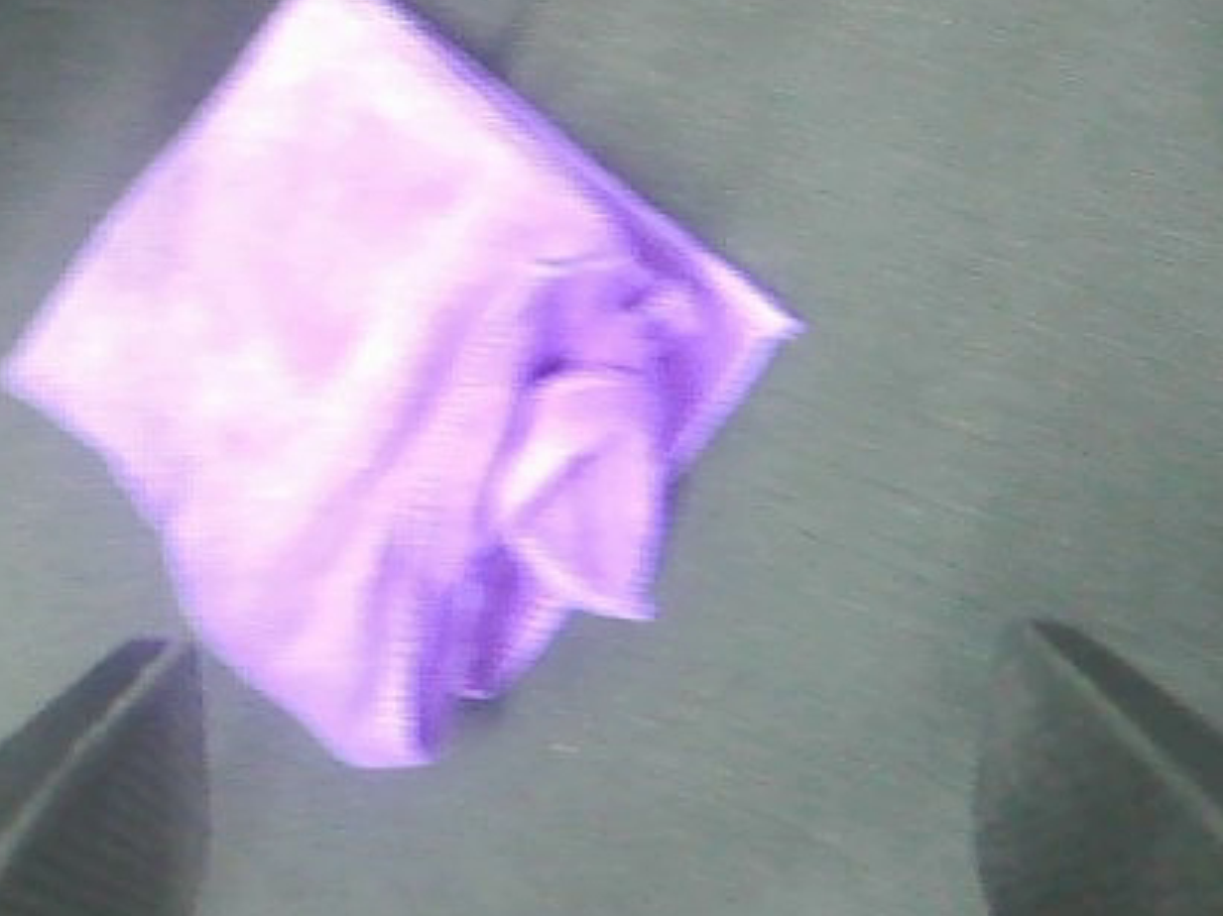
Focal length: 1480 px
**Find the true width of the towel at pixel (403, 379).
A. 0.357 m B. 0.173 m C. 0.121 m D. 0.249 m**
B. 0.173 m

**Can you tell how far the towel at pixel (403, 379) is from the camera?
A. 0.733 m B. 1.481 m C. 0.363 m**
C. 0.363 m

